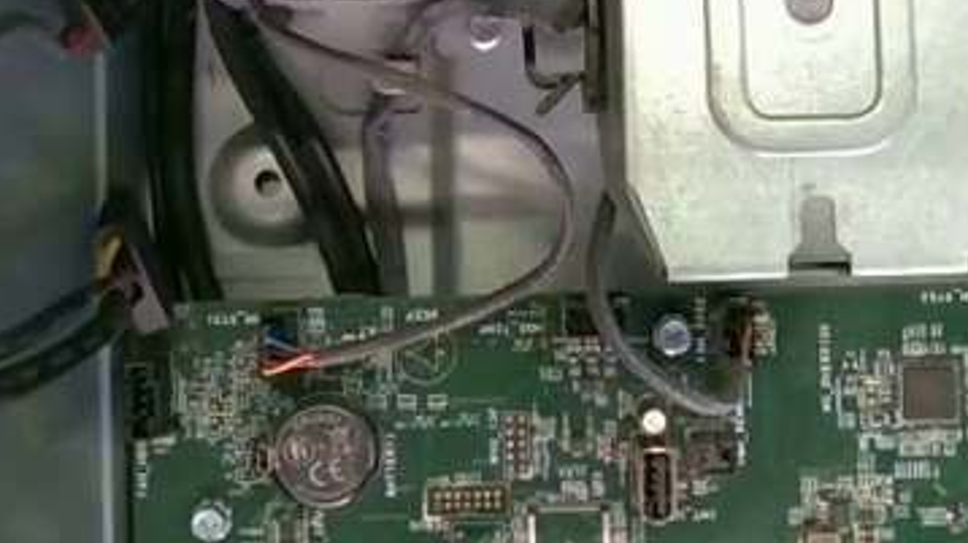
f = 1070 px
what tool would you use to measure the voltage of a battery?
a multimeter

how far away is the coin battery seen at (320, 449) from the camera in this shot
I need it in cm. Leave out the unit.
21.1

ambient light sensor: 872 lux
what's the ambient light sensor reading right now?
the ambient light sensor reads 872 lux.

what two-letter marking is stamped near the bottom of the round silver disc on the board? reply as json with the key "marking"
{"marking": "CE"}

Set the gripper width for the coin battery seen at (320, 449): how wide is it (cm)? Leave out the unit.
2.1

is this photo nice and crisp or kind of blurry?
it's kind of blurry, so most of the small printed text is hard to read.

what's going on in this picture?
it's a view inside an open computer case, with a green circuit board, a round silver battery, some dark cables and a metal housing at the upper right.

